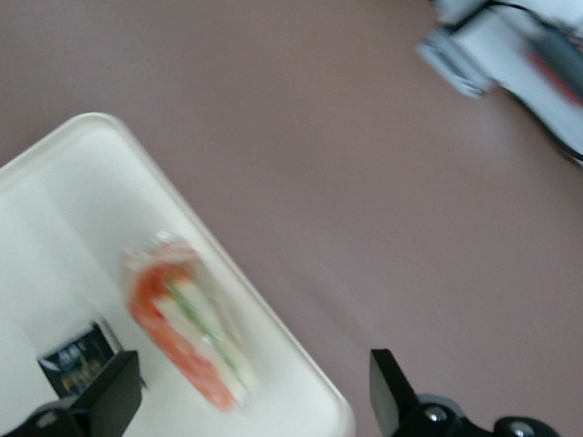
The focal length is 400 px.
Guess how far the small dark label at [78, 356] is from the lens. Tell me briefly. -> 31.2cm or so.
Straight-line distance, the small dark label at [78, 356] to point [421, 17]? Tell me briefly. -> ~46.1cm
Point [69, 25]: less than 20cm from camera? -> No
